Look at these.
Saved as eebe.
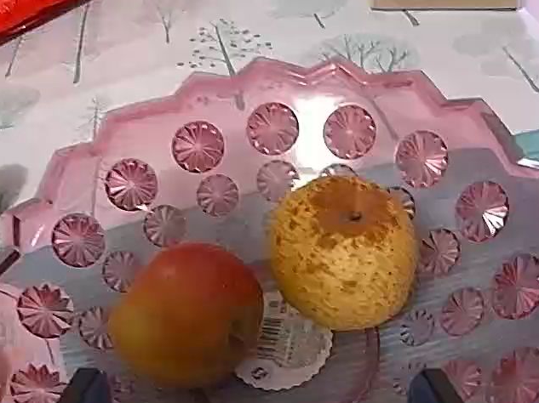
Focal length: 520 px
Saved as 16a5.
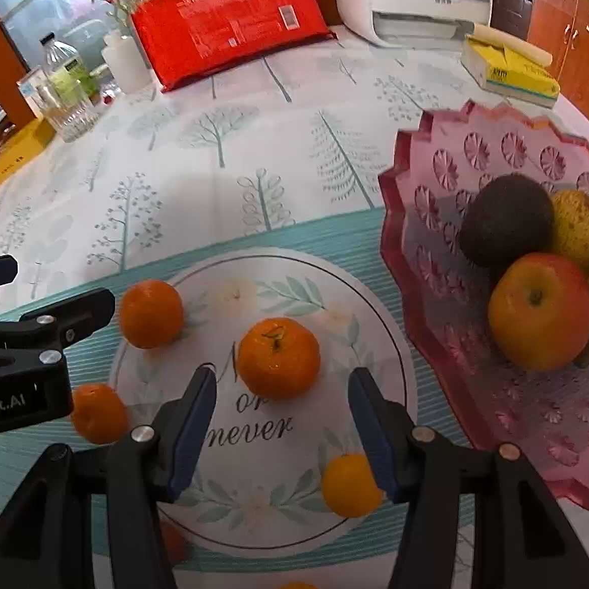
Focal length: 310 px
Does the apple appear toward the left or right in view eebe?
left

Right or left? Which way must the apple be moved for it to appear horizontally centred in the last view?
left

